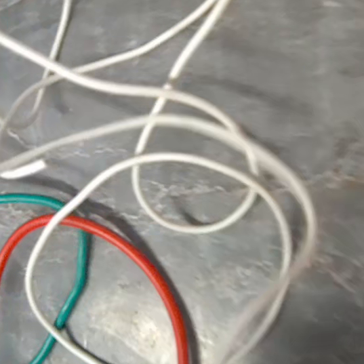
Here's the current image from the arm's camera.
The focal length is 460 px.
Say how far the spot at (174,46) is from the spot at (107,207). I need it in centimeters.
Looks like 4.8 cm.

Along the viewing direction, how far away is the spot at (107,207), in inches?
The spot at (107,207) sits about 5.4 in away.

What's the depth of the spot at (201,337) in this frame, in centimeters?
It's 12.3 cm away.

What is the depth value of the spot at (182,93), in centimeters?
It's 12.7 cm away.

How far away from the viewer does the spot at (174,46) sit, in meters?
The camera is 0.128 m from the spot at (174,46).

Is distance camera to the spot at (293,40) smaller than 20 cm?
Yes.

